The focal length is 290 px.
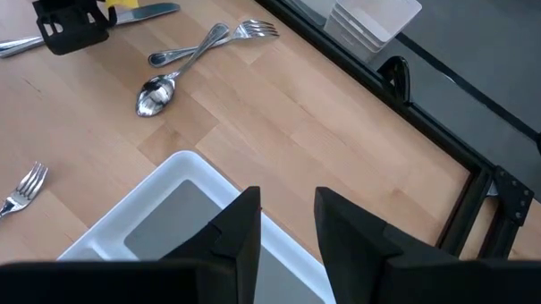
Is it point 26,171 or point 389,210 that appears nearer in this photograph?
point 26,171

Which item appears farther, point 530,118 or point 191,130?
point 530,118

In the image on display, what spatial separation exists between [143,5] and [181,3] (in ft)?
0.177

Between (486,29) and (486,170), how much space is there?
1.998m

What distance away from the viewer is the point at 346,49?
1.421 feet

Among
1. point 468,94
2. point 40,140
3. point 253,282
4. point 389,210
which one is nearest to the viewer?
point 253,282

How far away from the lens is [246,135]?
372 millimetres

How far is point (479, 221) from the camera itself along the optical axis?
0.397m

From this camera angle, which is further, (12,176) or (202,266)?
(12,176)

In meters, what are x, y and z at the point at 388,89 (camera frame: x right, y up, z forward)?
(0.171, 0.090, 0.423)

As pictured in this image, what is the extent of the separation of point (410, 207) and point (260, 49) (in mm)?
302

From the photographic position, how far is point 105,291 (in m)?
0.035

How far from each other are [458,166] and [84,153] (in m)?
0.495

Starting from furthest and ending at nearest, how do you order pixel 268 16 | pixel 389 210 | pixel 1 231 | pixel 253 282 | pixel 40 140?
pixel 268 16 → pixel 389 210 → pixel 40 140 → pixel 1 231 → pixel 253 282

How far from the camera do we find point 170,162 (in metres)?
0.293

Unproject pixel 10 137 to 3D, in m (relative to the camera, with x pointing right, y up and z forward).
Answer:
(-0.287, 0.016, 0.311)

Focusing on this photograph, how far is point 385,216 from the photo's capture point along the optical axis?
375mm

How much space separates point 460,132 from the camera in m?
1.544

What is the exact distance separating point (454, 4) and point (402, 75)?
6.523 feet

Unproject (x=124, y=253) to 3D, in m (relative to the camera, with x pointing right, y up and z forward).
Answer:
(-0.148, -0.103, 0.291)

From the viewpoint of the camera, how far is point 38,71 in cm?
34.2

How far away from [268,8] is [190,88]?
187 millimetres

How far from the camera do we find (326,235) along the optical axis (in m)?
0.092
